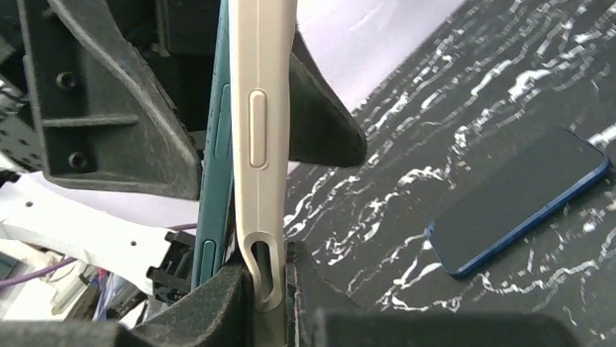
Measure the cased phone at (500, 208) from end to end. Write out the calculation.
Real size ≈ 14.7 cm
Opposite edges: (436, 255), (590, 144)
Size in pixels = sqrt((590 - 436)^2 + (255 - 144)^2) = 190 px
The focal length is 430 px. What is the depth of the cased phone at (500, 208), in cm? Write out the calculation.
Depth = focal length * real size / size in pixels = 430 * 14.7 / 190 = 33.3 cm
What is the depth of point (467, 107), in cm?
48.0
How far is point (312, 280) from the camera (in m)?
0.106
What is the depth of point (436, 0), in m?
0.658
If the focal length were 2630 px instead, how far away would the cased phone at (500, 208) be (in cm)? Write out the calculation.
Depth = focal length * real size / size in pixels = 2630 * 14.7 / 190 = 203.5 cm
